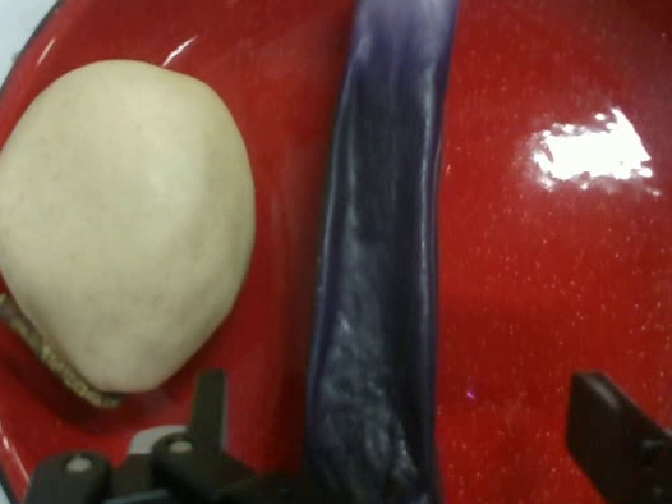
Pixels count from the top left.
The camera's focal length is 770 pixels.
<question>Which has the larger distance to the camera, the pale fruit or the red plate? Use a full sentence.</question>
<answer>Seen from the camera, of the pale fruit and the red plate the further one is the red plate.</answer>
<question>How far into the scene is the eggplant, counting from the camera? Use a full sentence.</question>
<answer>Judging by eye, the eggplant is 0.220m from the camera.</answer>
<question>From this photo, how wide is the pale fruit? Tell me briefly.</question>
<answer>The pale fruit is approximately 0.082m in width.</answer>
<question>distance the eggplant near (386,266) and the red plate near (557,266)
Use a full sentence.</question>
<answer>The vector from the eggplant to the red plate has a length of 0.052m.</answer>
